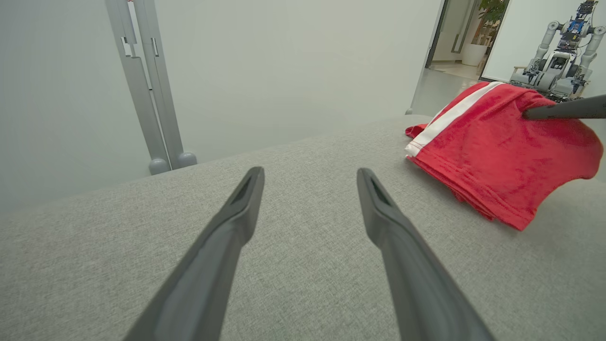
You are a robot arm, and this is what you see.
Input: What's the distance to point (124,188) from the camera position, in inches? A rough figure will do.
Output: approximately 11 inches
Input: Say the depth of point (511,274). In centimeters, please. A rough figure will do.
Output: approximately 19 centimeters
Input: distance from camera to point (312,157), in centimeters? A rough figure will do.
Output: approximately 34 centimeters
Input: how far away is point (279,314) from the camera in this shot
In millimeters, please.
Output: approximately 151 millimeters
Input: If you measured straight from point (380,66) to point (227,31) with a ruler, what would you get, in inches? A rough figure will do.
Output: approximately 22 inches
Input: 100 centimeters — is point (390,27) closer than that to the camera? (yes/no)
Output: yes
